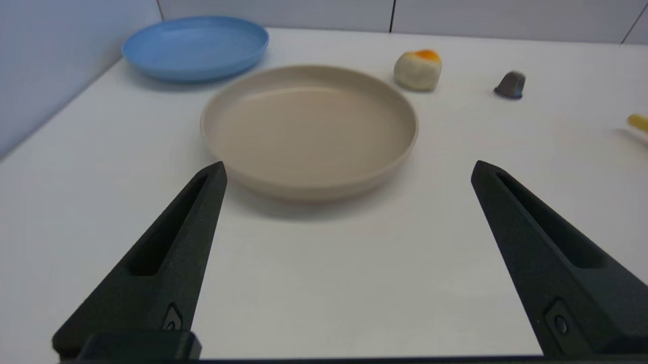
Q: Can you tell if the spot at pixel (192, 227) is closer to the camera than the spot at pixel (570, 20)?
A: yes
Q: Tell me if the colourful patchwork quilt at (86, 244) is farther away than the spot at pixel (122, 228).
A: I can't answer that: there isn't a colourful patchwork quilt in the photo.
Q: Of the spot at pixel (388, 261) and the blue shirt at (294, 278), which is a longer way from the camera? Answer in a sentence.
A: I'd need a view that shows the blue shirt, and this one doesn't.
Q: Where in the image do you see a beige plate, and how far from the camera (in millimetres)?
A: (309, 129), 349 mm
